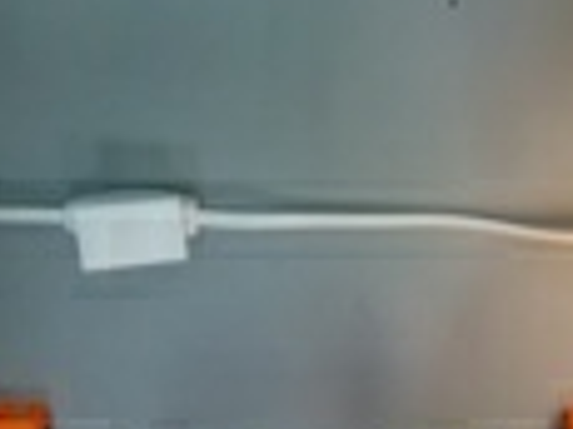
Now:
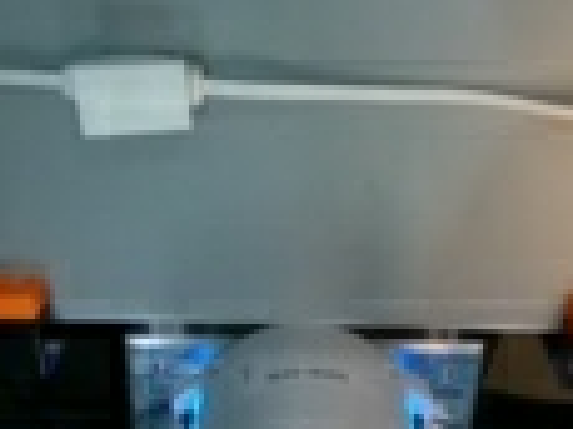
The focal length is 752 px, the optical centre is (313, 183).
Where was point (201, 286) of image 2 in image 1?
[198, 408]
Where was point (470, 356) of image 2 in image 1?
out of view
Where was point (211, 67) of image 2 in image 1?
[206, 198]
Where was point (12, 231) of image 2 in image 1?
[14, 358]
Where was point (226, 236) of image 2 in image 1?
[222, 358]
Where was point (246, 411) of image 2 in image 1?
out of view
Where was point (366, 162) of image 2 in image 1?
[355, 283]
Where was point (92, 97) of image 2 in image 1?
[91, 232]
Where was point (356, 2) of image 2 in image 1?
[339, 137]
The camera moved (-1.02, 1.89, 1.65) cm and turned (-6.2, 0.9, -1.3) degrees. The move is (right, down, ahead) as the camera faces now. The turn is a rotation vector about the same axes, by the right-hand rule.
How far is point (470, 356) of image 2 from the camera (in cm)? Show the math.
Match in image 1: out of view, so can't triangulate
Depth ~ 53.6 cm
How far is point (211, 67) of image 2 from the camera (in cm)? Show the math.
Match in image 1: (206, 198)
Lens distortion: small
Without the rotation = (206, 198) rotated by (6.2, -0.9, 1.3) degrees = (194, 114)
Disparity in y = 114 - 67 = 47 px
Pixels from centre = 114 - 183 = -69 px
Depth = (focal length * move down - pixels from centre * move ahead) / disparity = (752 * 1.89 - (-69) * 1.65) / 47 = (1421.28 - (-113.85)) / 47 = 1535.13 / 47 = 32.7 cm
